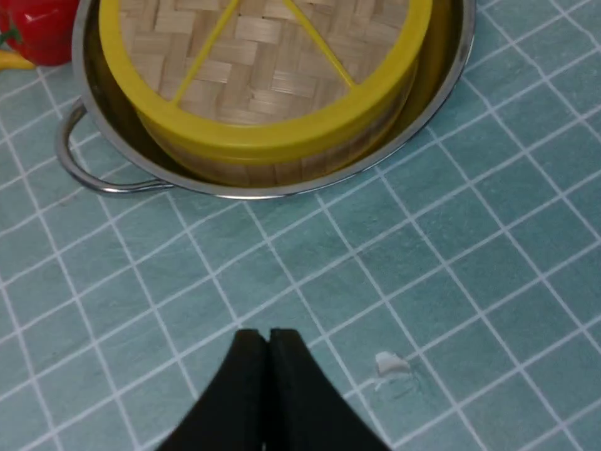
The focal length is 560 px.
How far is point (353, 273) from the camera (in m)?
0.383
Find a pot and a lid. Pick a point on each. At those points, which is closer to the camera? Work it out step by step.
Pot: pixel (103, 102), depth: about 39.0 cm
Lid: pixel (278, 67), depth: about 33.5 cm
Depths: 33.5 < 39.0
Answer: lid
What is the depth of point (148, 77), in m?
0.357
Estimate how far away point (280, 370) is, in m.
0.097
